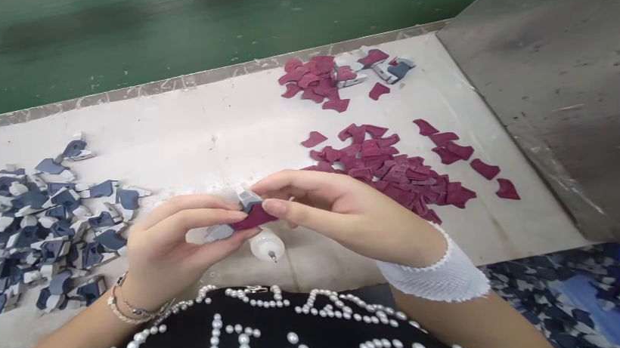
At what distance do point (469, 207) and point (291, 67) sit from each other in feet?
1.12

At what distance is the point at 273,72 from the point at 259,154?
172mm

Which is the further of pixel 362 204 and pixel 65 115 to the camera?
pixel 65 115

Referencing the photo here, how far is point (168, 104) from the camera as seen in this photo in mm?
303

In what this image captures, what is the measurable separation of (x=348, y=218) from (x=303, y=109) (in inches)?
9.55

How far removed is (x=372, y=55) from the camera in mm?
380

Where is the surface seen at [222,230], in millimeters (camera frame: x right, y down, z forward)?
(-64, 57, 173)

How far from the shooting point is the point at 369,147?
1.205ft

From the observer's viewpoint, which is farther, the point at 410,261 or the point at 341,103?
the point at 341,103

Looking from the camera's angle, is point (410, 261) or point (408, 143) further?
point (408, 143)

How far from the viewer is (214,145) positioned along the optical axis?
0.32 m

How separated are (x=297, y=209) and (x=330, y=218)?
0.02 metres

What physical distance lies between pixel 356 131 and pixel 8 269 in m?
0.51

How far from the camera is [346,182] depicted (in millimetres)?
196

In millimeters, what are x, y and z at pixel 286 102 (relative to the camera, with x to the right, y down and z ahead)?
(-33, -139, 353)

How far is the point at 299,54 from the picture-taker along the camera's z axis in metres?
0.37

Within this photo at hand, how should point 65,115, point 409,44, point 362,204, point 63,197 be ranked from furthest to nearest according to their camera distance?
point 409,44 > point 65,115 > point 63,197 > point 362,204

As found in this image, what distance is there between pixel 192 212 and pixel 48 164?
29.3 cm

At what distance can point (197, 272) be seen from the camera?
0.562ft

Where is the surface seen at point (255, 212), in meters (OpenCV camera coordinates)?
(-0.040, 0.039, 0.180)

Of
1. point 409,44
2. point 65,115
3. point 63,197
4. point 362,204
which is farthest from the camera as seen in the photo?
point 409,44

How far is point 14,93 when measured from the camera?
0.24 meters

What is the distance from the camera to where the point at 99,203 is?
0.25 meters
